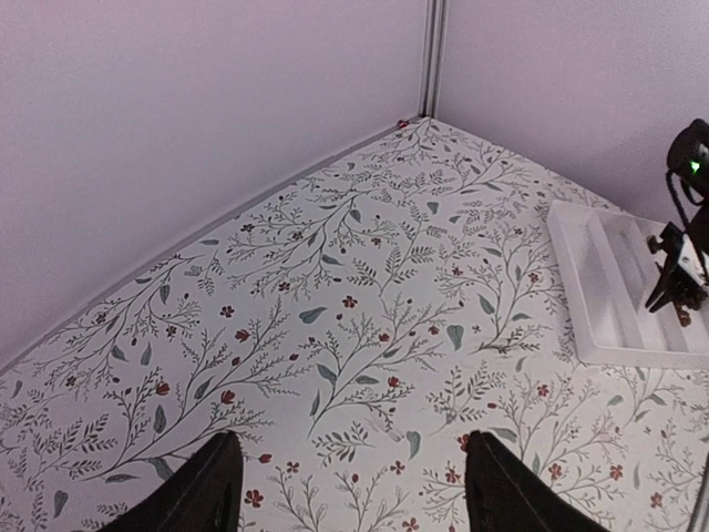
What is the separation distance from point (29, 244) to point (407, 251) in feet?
1.570

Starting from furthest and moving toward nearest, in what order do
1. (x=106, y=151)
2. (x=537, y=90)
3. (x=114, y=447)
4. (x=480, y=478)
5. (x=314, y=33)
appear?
1. (x=537, y=90)
2. (x=314, y=33)
3. (x=106, y=151)
4. (x=114, y=447)
5. (x=480, y=478)

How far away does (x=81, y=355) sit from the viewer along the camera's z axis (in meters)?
0.365

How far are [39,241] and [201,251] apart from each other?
220 mm

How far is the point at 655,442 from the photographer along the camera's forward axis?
28.6 cm

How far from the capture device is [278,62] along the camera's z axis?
48.8cm

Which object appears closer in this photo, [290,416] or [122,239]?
[290,416]

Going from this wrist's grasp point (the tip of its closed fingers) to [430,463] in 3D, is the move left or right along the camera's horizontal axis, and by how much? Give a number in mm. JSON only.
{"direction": "right", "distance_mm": 70}

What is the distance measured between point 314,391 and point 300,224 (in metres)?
0.251

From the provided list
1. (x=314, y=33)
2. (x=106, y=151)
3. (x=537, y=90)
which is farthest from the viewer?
(x=537, y=90)

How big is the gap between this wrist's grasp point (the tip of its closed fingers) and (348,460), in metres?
0.245

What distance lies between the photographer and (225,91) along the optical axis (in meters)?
0.451

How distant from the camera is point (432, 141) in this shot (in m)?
0.704

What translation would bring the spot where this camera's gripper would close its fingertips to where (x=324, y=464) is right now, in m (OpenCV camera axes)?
(-0.025, 0.128, 0.207)

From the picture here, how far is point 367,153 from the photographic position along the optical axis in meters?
0.663

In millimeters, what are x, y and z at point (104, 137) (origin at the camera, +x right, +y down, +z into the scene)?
(-285, -142, 357)

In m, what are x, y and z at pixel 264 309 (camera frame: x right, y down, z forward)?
(-0.100, 0.055, 0.422)

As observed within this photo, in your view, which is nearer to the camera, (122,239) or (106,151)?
(106,151)

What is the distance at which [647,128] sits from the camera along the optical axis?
0.498 metres

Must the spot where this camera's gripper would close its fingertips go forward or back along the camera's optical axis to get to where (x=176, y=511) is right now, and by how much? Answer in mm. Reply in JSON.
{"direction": "back", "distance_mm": 38}

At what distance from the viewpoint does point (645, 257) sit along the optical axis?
0.465m

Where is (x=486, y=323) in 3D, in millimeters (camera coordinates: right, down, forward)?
(154, 70, 408)

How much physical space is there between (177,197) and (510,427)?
0.491 meters

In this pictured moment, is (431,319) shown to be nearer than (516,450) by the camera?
No

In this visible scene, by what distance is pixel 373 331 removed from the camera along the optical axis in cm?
40.2

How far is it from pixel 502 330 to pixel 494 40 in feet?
1.883

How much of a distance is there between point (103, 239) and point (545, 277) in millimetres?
580
